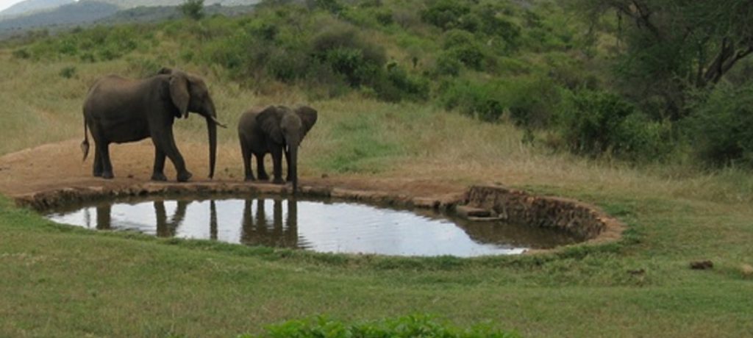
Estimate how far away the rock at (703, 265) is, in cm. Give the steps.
Edges: (689, 265), (713, 264)
True span ~ 24.2 cm
Span in pixels = sqrt((713 - 689)**2 + (265 - 264)**2) = 24 px
Focal length ~ 1090 px
Depth = focal length * true span / span in pixels = 1090 * 24.2 / 24 = 1099.1 cm
